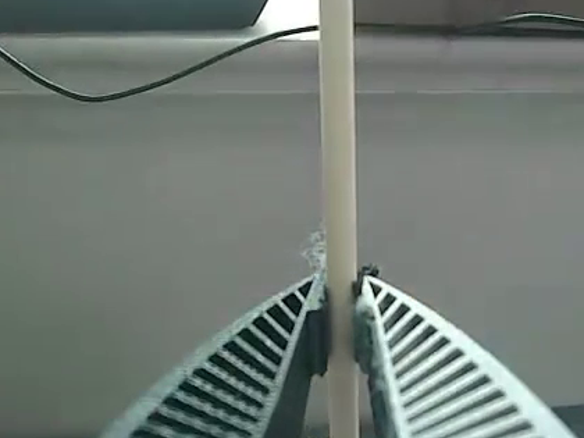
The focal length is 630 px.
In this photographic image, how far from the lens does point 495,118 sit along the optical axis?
0.35 metres

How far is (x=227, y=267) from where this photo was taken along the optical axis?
1.290ft

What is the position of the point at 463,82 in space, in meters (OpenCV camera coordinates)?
(0.091, -0.073, 0.325)

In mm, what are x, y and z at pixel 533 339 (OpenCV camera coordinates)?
(167, 84, 427)

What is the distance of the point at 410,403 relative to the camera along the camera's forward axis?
93 mm

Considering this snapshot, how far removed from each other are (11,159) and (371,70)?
0.20 meters

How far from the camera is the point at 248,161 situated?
0.36m

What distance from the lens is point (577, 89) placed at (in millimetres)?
335

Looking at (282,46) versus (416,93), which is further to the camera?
(416,93)

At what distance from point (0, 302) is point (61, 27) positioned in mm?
183

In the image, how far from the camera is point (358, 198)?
0.38m

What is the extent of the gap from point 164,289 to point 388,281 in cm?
14.0

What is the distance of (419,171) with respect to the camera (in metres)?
0.37

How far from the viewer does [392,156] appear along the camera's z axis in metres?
0.36

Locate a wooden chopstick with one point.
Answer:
[334, 71]

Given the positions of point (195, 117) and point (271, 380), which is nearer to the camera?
point (271, 380)

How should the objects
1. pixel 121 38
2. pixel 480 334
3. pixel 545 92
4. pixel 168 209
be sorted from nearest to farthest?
pixel 121 38, pixel 545 92, pixel 168 209, pixel 480 334
